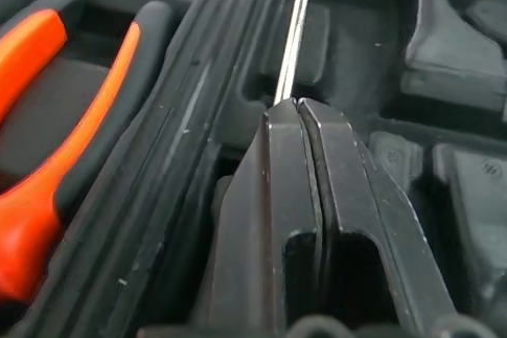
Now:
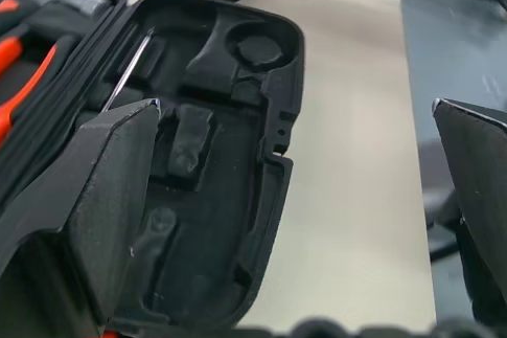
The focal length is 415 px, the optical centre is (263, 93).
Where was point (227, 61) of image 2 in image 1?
[475, 43]
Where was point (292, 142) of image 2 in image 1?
out of view
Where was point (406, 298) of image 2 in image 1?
out of view
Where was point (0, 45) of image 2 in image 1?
[23, 28]
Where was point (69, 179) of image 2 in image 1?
on the gripper
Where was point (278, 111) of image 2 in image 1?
out of view
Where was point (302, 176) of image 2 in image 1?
out of view
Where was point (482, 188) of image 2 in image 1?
on the gripper
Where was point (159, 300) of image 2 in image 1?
out of view
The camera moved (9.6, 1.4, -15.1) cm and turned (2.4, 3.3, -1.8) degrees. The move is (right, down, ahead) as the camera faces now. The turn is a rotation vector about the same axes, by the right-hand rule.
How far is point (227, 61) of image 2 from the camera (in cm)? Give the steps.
Match in image 1: (475, 43)
Lens distortion: small
Corrected for the turn = (475, 43) rotated by (-2.4, -3.3, 1.8) degrees = (446, 68)
Parallax in x = 446 - 227 = 219 px
Pixels from centre = 446 - 263 = 183 px
Depth = (focal length · move right - pixels from centre · move ahead) / parallax = (415 · 9.6 - 183 · (-15.1)) / 219 = (3984 - (-2763.3)) / 219 = 6747.3 / 219 = 30.8 cm
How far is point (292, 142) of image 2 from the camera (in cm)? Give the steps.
Match in image 1: out of view, so can't triangulate
Depth ≈ 28.9 cm
